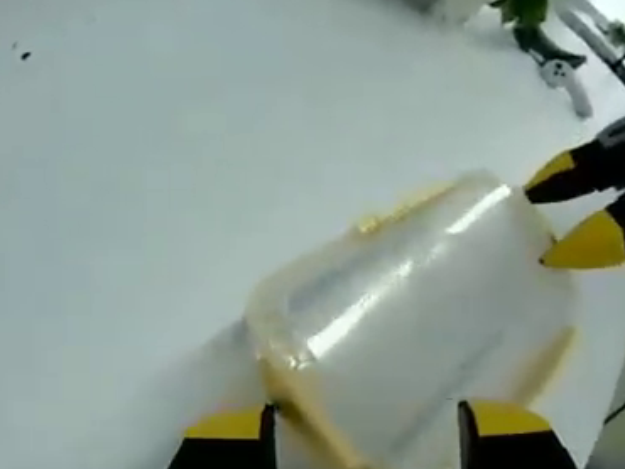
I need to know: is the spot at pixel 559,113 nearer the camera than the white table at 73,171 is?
No.

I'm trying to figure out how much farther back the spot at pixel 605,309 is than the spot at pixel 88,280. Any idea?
11.3 cm.

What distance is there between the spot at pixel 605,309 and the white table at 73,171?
49.1 cm.

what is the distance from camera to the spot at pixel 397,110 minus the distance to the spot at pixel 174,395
15.5 cm.

